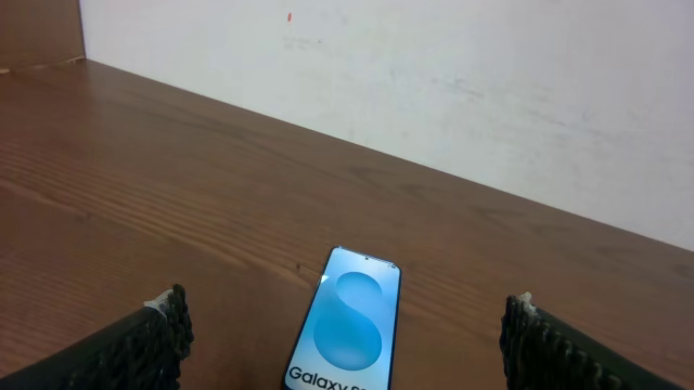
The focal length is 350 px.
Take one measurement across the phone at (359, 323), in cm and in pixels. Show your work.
Actual size ≈ 7.8 cm
Endpoints: (304, 317), (396, 328)
Size in pixels = √((396 - 304)² + (328 - 317)²) = 93 px
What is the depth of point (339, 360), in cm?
25.9
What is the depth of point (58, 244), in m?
0.286
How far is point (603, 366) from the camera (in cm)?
6.5
